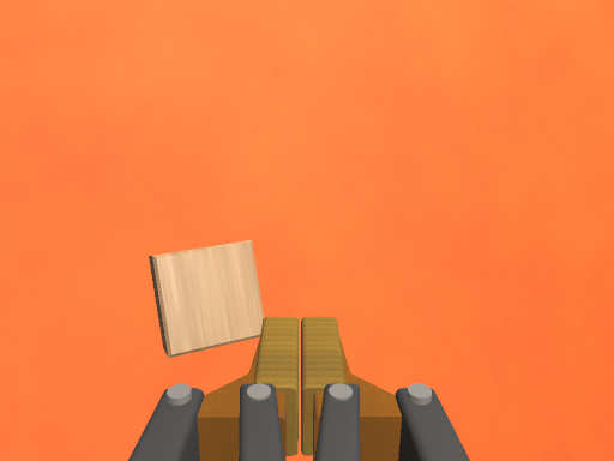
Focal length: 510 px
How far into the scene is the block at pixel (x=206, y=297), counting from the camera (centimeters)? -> 15 centimeters
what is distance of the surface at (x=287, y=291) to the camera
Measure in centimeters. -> 19 centimeters
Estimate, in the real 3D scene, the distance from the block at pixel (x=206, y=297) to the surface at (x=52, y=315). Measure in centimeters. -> 5 centimeters
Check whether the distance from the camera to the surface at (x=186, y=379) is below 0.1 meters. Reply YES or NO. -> NO
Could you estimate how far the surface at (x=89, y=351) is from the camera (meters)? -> 0.16 meters
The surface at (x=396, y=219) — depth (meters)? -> 0.20 meters
